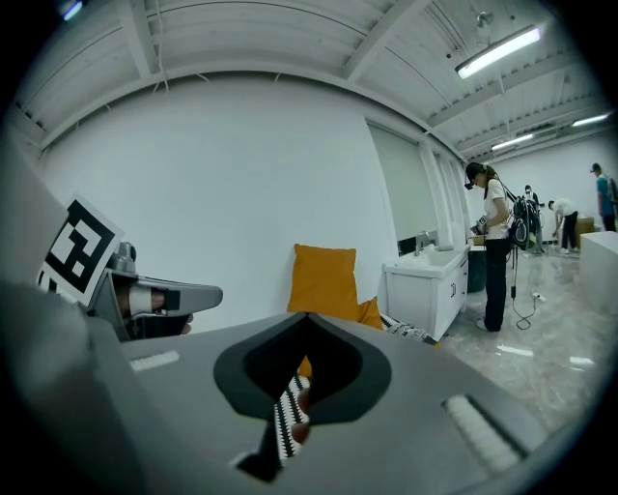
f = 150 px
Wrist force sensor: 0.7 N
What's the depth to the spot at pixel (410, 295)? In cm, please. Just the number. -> 99.5
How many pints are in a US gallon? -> 8 pints
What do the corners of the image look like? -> The corners are black because of the round fisheye view.
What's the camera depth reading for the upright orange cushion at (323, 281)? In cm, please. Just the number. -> 76.8
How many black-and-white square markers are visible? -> One
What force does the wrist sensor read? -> 0.7 N
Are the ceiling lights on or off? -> The ceiling lights are on.
